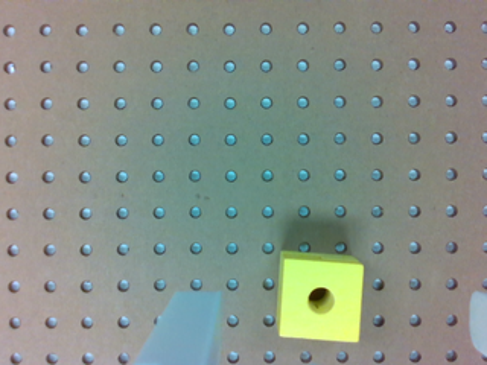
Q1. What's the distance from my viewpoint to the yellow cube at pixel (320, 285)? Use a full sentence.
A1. From the look of it, the yellow cube at pixel (320, 285) is 29.4 centimetres from the camera.

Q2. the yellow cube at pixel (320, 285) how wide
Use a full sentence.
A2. A gripper closing on the yellow cube at pixel (320, 285) needs an opening of about 5.1 centimetres.

